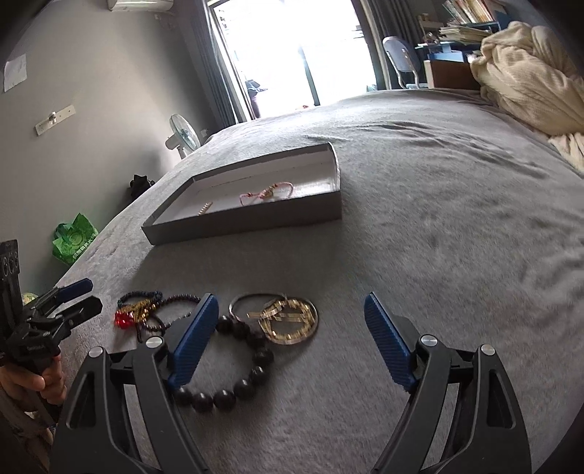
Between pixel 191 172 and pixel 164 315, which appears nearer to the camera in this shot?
pixel 164 315

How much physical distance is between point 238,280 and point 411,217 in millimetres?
188

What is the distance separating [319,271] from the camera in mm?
194

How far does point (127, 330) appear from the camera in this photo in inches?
6.78

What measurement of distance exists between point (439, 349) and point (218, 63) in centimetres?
287.9

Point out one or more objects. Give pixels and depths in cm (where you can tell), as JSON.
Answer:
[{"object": "pink cord bracelet", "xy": [266, 193]}, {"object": "grey shallow box", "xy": [256, 222], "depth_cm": 26.0}, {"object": "green bag", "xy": [75, 239]}, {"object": "thin gold bar", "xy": [204, 209]}, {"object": "large black bead bracelet", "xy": [237, 368]}]

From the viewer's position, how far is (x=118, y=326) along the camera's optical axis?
0.167m

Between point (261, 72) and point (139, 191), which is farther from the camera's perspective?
point (261, 72)

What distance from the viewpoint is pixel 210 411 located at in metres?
0.106

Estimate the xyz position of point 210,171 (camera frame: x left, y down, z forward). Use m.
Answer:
(0.161, -0.140, 0.429)

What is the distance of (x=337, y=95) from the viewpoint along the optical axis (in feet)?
7.530

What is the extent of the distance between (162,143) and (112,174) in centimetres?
62.0

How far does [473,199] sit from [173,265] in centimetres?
38.5

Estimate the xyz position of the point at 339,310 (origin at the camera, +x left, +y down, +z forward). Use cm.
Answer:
(-3.7, 5.2, 15.8)

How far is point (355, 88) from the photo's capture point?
2160 mm

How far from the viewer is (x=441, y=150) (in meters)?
0.317

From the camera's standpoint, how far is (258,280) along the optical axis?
0.205 meters

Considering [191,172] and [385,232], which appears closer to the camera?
[385,232]
